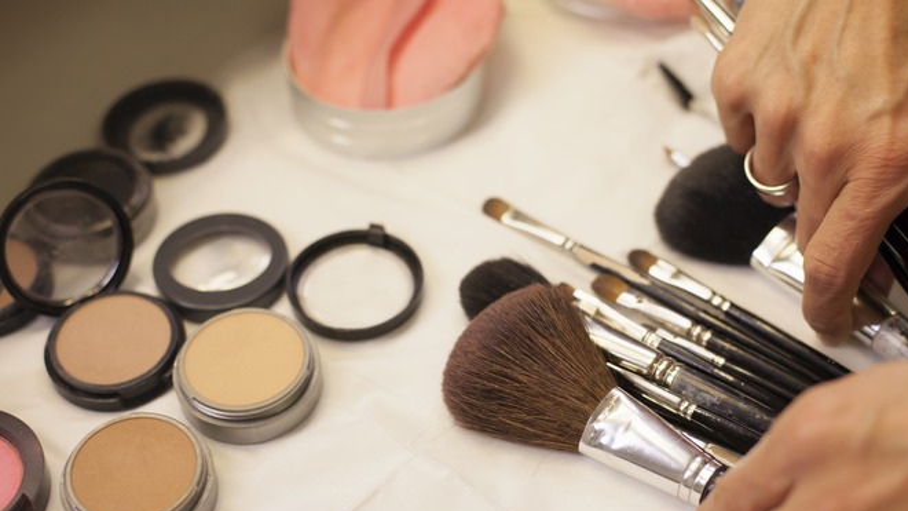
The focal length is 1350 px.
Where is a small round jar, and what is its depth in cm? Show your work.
Position in the image: (139, 486)
Opposite edges: (65, 510), (211, 463)
Size in the image = sqrt((211 - 65)^2 + (510 - 463)^2) = 153 px
True size ≈ 4.8 cm
Distance from the camera = focal length * true size / size in the image = 1350 * 4.8 / 153 = 42.4 cm
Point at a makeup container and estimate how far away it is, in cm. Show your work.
Position in the image: (387, 120)
Opposite edges: (299, 124), (475, 113)
Size in the image = sqrt((475 - 299)^2 + (124 - 113)^2) = 176 px
True size ≈ 7.0 cm
Distance from the camera = focal length * true size / size in the image = 1350 * 7.0 / 176 = 53.7 cm
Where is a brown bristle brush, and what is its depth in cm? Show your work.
Position in the image: (563, 394)
Opposite edges: (464, 331), (711, 485)
Size in the image = sqrt((711 - 464)^2 + (485 - 331)^2) = 291 px
True size ≈ 9.4 cm
Distance from the camera = focal length * true size / size in the image = 1350 * 9.4 / 291 = 43.6 cm
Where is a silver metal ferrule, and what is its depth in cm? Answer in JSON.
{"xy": [864, 303], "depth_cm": 46.2}
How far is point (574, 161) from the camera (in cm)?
54.2
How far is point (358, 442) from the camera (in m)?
0.454
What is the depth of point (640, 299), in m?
0.470
